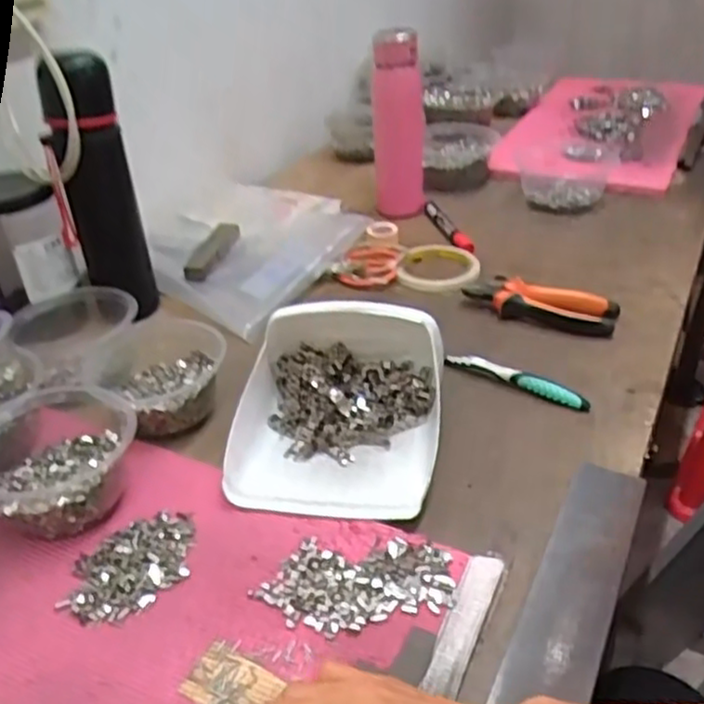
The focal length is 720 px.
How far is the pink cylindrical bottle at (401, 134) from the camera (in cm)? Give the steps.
Opposite edges: (398, 27), (397, 218)
Real size across the line of sight: about 24.2 cm
Size in pixels = sqrt((398 - 397)^2 + (218 - 27)^2) = 191 px
Depth = focal length * real size / size in pixels = 720 * 24.2 / 191 = 91.2 cm
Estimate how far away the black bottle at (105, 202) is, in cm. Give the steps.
Opposite edges: (78, 51), (139, 319)
Real size across the line of sight: about 26.2 cm
Size in pixels = sqrt((139 - 78)^2 + (319 - 51)^2) = 275 px
Depth = focal length * real size / size in pixels = 720 * 26.2 / 275 = 68.6 cm
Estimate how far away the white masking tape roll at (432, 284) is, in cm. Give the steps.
Opposite edges: (396, 268), (480, 268)
Real size across the line of sight: about 9.6 cm
Size in pixels = 480 - 396 = 84 px
Depth = focal length * real size / size in pixels = 720 * 9.6 / 84 = 82.3 cm
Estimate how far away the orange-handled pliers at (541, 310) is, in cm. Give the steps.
Opposite edges: (463, 288), (616, 321)
Real size across the line of sight: about 15.8 cm
Size in pixels = sqrt((616 - 463)^2 + (321 - 288)^2) = 157 px
Depth = focal length * real size / size in pixels = 720 * 15.8 / 157 = 72.5 cm
